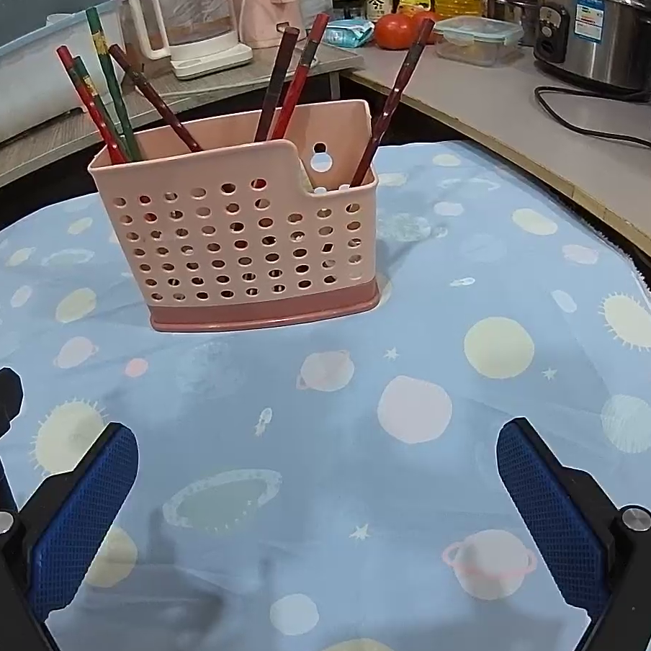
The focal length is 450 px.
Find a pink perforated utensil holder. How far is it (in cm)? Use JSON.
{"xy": [229, 237], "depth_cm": 29.1}
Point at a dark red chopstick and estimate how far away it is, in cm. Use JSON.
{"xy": [425, 25], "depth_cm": 25.9}
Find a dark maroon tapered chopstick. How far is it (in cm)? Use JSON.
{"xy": [289, 38], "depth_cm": 18.9}
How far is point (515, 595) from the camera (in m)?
0.185
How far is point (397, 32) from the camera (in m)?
0.765
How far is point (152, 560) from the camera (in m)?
0.217
